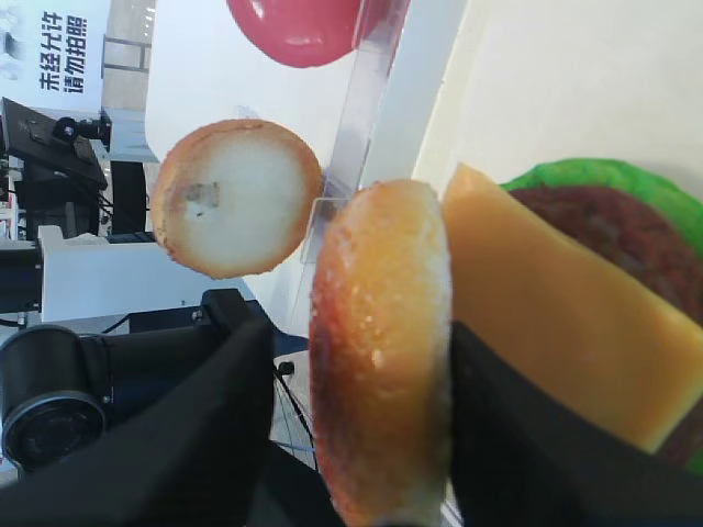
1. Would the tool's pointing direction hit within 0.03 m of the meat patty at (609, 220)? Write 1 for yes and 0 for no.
0
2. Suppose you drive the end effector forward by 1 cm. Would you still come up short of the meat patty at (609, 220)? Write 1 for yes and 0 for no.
1
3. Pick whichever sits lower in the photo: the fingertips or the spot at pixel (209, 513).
the spot at pixel (209, 513)
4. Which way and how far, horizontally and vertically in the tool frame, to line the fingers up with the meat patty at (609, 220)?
0.066 m to the right; 0.024 m up
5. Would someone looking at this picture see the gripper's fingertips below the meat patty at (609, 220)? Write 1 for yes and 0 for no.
1
